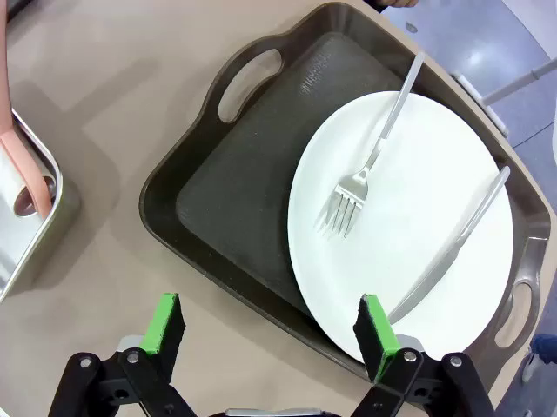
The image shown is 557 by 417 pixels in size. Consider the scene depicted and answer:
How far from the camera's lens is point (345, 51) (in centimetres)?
28.7

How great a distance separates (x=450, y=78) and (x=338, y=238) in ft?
0.809

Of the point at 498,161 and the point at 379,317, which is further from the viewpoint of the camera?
the point at 498,161

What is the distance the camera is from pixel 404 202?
27.3cm

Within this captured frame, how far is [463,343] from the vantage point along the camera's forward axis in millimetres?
257

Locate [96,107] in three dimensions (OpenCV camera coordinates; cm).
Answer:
(-16.0, -9.3, 23.1)

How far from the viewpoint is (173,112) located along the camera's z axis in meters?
0.245

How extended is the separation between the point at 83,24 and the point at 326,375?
411mm

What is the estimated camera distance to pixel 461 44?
1434mm

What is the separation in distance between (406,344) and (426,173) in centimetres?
22.3

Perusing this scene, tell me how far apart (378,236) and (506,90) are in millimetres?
1719

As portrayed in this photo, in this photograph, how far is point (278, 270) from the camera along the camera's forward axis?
247 mm

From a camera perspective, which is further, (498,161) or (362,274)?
(498,161)

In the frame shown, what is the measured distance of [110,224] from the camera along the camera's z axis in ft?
0.735

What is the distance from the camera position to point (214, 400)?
22.3 centimetres

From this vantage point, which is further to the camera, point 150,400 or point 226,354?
point 226,354

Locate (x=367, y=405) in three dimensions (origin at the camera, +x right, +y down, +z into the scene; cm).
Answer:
(2.3, 5.0, 7.0)
